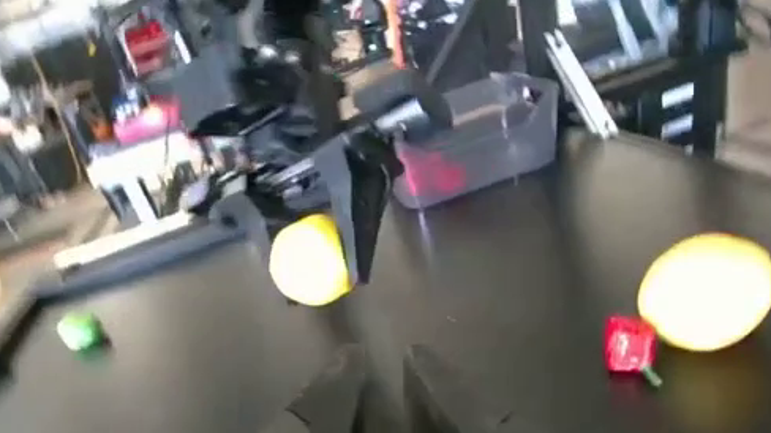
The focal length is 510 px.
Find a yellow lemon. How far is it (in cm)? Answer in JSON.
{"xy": [710, 283], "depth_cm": 26.4}
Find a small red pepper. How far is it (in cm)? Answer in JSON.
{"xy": [629, 331], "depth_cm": 28.0}
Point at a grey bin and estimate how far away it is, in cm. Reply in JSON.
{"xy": [500, 144], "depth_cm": 53.2}
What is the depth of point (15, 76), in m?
3.968
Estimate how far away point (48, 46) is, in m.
3.949
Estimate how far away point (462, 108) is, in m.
0.641
